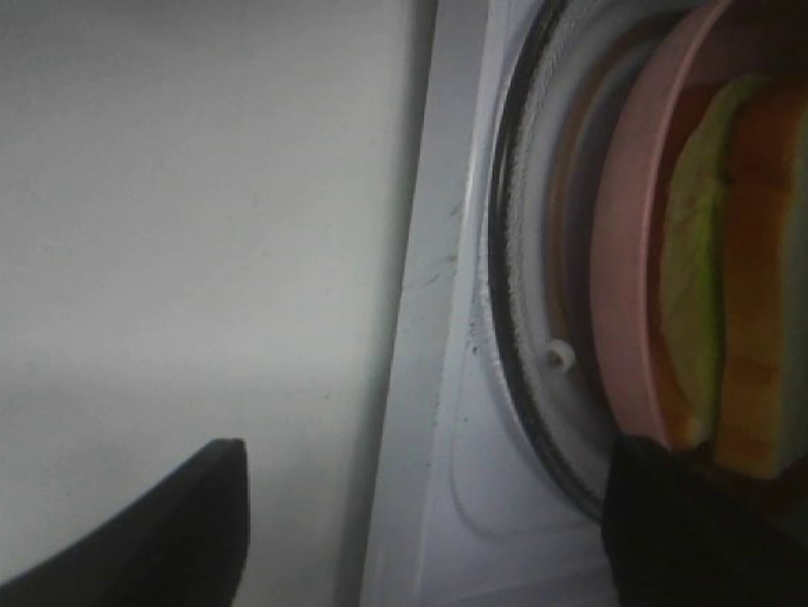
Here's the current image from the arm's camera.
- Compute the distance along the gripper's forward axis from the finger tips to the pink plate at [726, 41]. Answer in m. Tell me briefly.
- Roughly 0.179 m ahead of the tips.
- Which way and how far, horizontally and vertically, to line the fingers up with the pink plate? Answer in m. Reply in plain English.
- Needs 0.116 m right and 0.072 m up to point at the pink plate.
